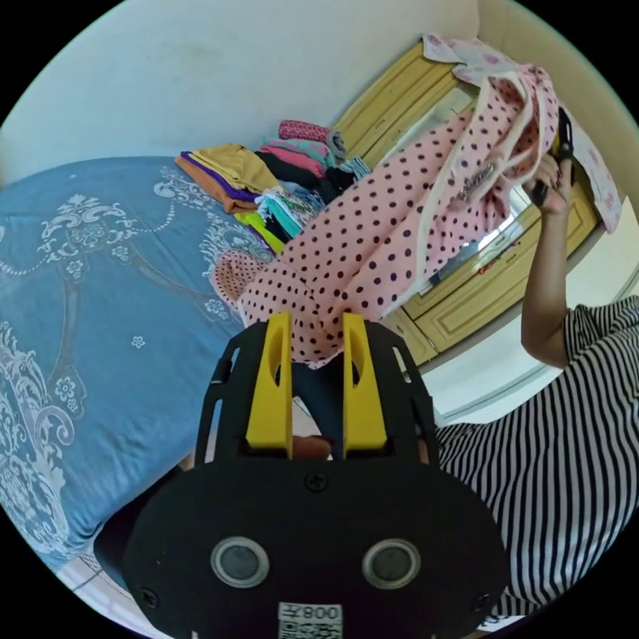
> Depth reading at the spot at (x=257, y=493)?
1.7 inches or so.
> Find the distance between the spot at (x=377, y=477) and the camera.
About 1.9 inches from the camera.
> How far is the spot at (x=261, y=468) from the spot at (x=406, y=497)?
Estimated: 1.6 inches.
